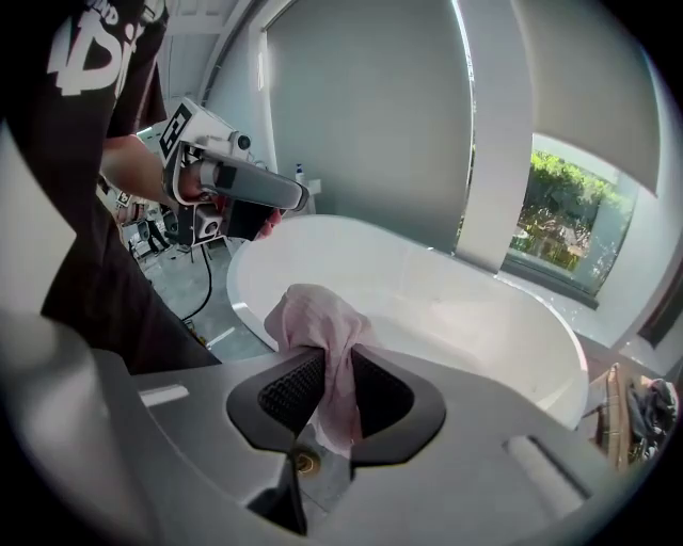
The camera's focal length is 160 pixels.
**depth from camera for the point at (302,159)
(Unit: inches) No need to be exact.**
about 44 inches

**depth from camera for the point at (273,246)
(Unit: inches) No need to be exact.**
about 27 inches

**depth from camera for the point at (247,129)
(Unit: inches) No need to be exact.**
about 45 inches

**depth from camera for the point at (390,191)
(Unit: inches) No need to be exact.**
about 33 inches

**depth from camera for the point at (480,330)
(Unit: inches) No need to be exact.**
about 22 inches

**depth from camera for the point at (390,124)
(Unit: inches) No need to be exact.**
about 25 inches

